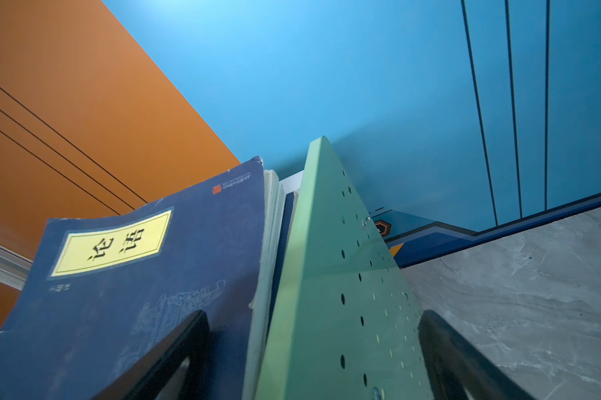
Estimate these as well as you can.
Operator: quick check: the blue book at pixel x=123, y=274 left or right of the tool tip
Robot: left
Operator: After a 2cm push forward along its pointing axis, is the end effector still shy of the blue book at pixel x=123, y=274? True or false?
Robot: True
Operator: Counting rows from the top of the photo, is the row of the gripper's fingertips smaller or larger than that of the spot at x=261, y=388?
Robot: Smaller
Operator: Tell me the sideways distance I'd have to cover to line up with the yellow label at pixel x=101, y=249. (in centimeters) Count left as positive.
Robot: 15.1
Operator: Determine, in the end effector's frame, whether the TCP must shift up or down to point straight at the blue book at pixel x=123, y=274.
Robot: down
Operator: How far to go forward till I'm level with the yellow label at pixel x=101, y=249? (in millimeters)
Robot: 68
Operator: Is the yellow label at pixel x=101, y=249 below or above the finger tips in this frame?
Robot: Above
